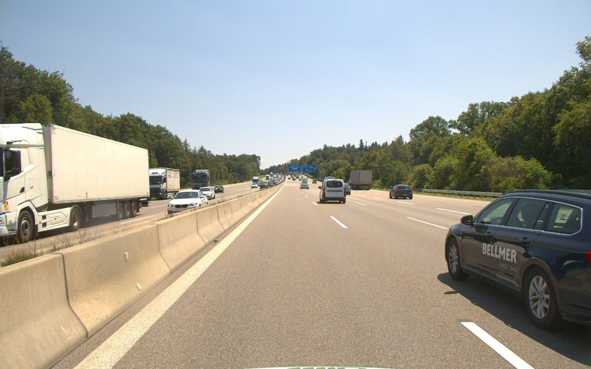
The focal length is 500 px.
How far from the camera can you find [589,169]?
2002 inches

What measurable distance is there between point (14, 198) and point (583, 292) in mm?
17219

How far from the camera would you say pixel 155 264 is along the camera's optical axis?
7.79m

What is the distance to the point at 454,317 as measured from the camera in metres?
5.80

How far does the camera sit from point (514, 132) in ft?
237

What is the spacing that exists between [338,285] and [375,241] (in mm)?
5895

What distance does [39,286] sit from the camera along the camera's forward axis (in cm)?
433

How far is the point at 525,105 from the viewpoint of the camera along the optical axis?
75.2 metres

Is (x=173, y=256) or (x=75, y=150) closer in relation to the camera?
(x=173, y=256)

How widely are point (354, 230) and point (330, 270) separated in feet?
25.3

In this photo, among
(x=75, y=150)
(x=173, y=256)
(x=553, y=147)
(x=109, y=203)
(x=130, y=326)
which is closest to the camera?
(x=130, y=326)

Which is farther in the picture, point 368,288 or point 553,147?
point 553,147

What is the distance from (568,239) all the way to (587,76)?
61399 millimetres

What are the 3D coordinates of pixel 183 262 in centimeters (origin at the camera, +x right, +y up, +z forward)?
(-206, -137, 928)

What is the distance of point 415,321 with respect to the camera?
18.4 ft

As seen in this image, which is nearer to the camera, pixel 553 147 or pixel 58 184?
pixel 58 184

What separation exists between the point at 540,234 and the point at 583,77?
199 ft

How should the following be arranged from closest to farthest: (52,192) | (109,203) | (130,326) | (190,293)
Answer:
(130,326) → (190,293) → (52,192) → (109,203)

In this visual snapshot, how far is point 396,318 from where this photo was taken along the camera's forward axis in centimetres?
574

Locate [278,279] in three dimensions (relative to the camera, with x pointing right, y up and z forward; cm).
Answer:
(-27, -145, 803)

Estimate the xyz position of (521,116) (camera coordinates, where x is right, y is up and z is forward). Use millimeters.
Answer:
(32948, 9425, 72606)

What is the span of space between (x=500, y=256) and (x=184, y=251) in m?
5.80

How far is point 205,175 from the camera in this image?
77096 mm
